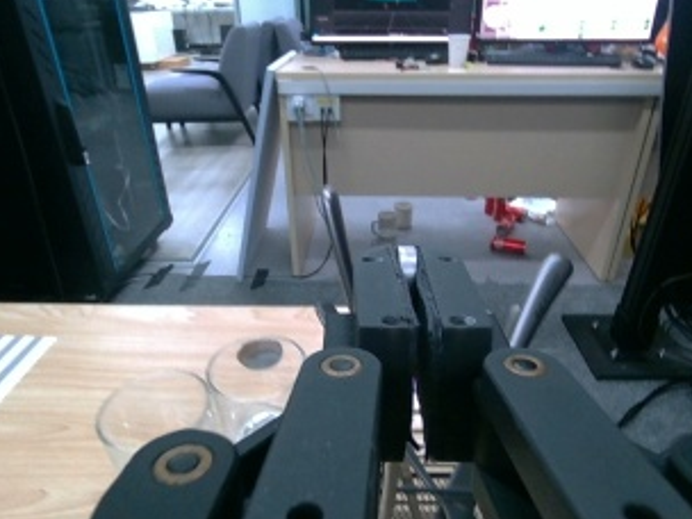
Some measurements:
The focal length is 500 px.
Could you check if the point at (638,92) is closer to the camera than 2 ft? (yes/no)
No.
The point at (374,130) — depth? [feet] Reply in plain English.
The depth is 5.3 ft.
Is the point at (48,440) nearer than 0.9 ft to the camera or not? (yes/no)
No.
